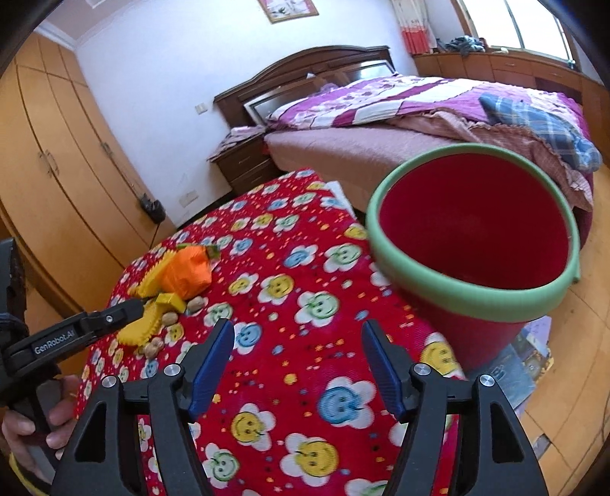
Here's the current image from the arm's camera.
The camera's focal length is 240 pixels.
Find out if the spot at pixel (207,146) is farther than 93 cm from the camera yes
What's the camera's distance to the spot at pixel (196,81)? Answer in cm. It's roughly 146.4 cm from the lens.
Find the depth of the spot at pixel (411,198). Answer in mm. Maybe 277 mm.
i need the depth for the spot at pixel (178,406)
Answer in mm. I'd say 58 mm.
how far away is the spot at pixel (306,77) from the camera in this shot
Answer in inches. The camera is 69.2 in from the spot at pixel (306,77).
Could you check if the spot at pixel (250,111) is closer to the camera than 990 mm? no
